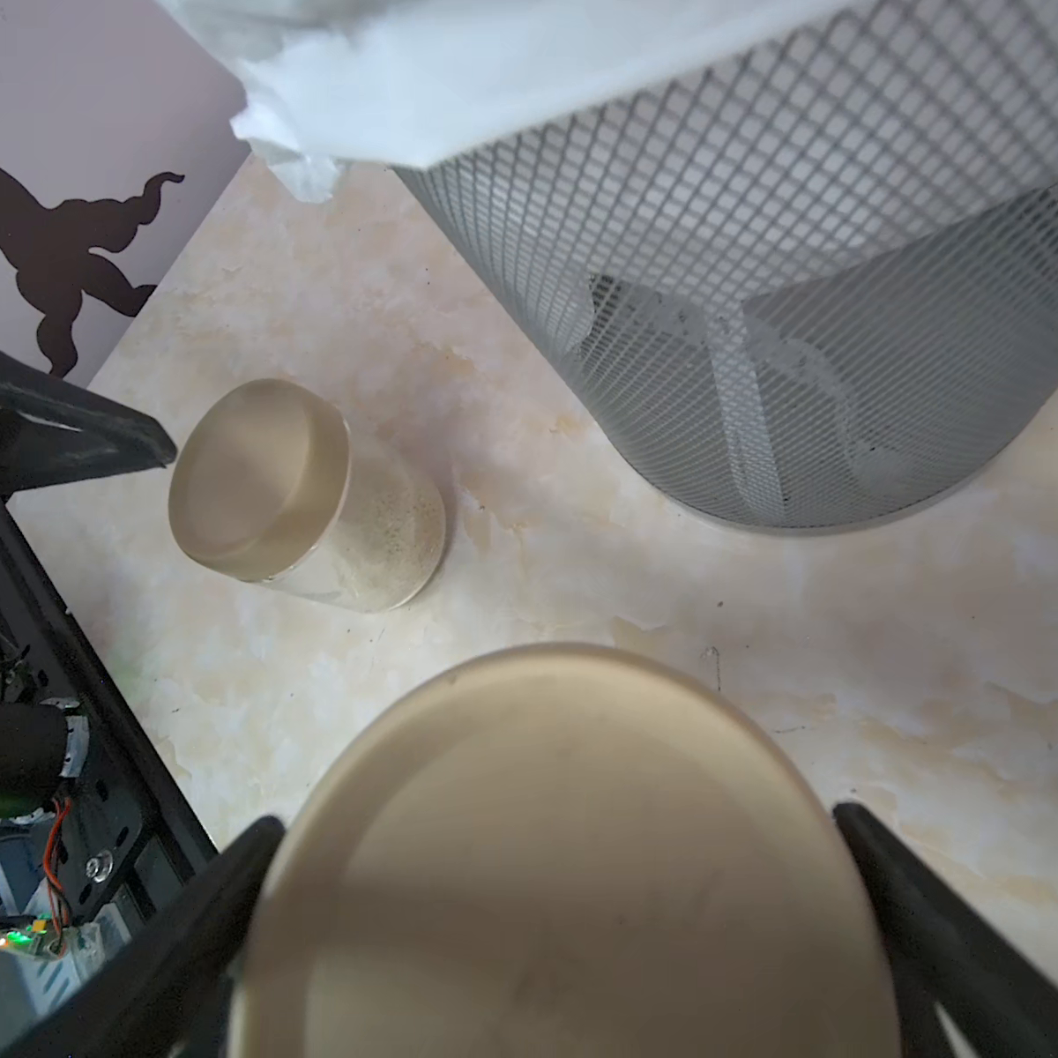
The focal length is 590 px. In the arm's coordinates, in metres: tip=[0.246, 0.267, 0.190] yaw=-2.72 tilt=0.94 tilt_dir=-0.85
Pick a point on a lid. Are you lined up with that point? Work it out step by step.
Lid: pixel (563, 872)
Going straight down, the gripper lands at: (567, 847)
Offset right in the picture ≈ 0.005 m
Offset up in the picture ≈ -0.002 m
Picture right, in the arm's axes = (cos(yaw), sin(yaw)) = (cos(-2.72), sin(-2.72)) = (-0.912, -0.409)
Picture up, in the arm's axes = (-sin(yaw), cos(yaw)) = (0.409, -0.912)
Move = offset right × picture right + offset up × picture up = 0.005 × (-0.912, -0.409) + (-0.002) × (0.409, -0.912) = (-0.005, 0.000) m
Goal = tip + move = (0.246, 0.267) + (-0.005, 0.000) = (0.241, 0.267) m
Length of the move = √((-0.005)² + 0.000²) = 0.005 m
Lined up (within 0.02 m)? 0.005 < 0.02, so yes
